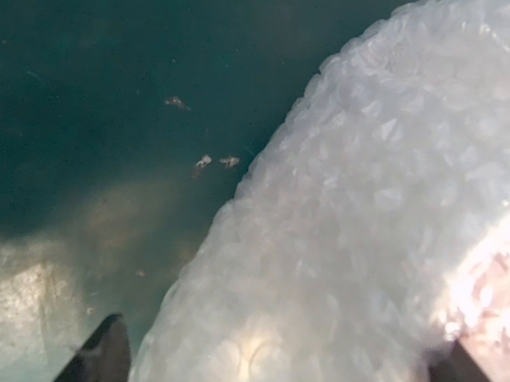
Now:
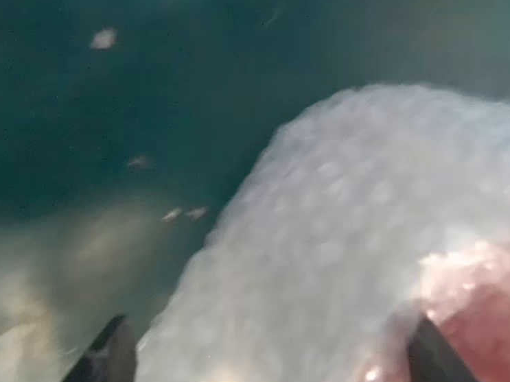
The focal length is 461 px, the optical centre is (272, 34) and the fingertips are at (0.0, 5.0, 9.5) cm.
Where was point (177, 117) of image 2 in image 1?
[216, 59]
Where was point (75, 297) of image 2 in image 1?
[97, 243]
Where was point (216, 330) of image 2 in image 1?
[251, 280]
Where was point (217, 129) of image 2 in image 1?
[256, 76]
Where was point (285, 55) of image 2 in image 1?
[330, 4]
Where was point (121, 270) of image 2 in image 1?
[147, 217]
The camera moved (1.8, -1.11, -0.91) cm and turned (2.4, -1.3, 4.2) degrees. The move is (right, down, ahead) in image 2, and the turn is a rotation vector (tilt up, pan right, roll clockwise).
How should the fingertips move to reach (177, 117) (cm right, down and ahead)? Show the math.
Same point in image 1: (216, 59)
Lens distortion: small
With the camera's turn undone = (216, 59) rotated by (-2.4, 1.3, -4.2) degrees = (229, 82)
Shift in x = 229 - 177 = 52 px
Pixels from centre = 229 - 272 = -43 px
Depth = (focal length × move right - pixels from centre × move ahead) / shift = (461 × 1.8 - (-43) × (-0.91)) / 52 = (829.8 - 39.13) / 52 = 790.67 / 52 = 15.2 cm
Right of the camera = (x - centre x) × depth / focal length = (177 - 272) × 15.2 / 461 = -3.1 cm
Down from the camera = (y - centre y) × depth / focal length = (117 - 34) × 15.2 / 461 = 2.7 cm
From the fingertips = (right, down, depth) - fingertips = (-3.1, 2.7, 15.2) - (0.0, 5.0, 9.5) = (-3.1, -2.3, 5.7) cm
Would the fingertips close on that exact spot? no
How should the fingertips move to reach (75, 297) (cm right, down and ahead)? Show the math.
Same point in image 1: (97, 243)
Lens distortion: small
With the camera's turn undone = (97, 243) rotated by (-2.4, 1.3, -4.2) degrees = (122, 277)
Shift in x = 122 - 75 = 47 px
Pixels from centre = 122 - 272 = -150 px
Depth = (focal length × move right - pixels from centre × move ahead) / shift = (461 × 1.8 - (-150) × (-0.91)) / 47 = (829.8 - 136.5) / 47 = 693.3 / 47 = 14.8 cm
Right of the camera ≈ -6.3 cm
Down from the camera ≈ 7.9 cm
From the fingertips = (right, down, depth) - fingertips = (-6.3, 7.9, 14.8) - (0.0, 5.0, 9.5) = (-6.3, 2.9, 5.3) cm
Would the fingertips close on that exact spot? no
